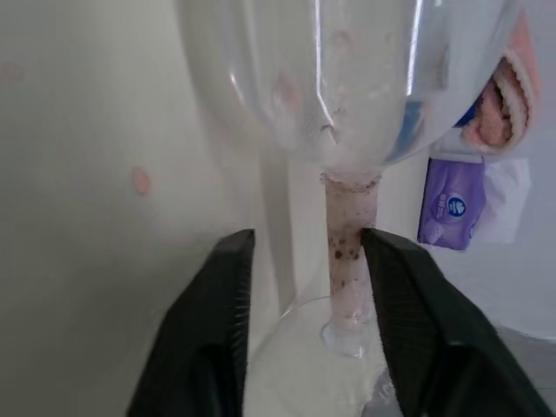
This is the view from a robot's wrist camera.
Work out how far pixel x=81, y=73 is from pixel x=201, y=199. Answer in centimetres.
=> Roughly 4.2 centimetres.
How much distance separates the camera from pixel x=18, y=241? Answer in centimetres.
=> Roughly 5.9 centimetres.
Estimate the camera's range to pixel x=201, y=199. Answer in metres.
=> Roughly 0.095 metres.
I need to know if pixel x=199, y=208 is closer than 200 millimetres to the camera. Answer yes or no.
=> Yes.
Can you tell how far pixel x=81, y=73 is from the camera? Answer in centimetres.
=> Roughly 6.4 centimetres.
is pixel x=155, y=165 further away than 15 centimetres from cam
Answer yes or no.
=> No.
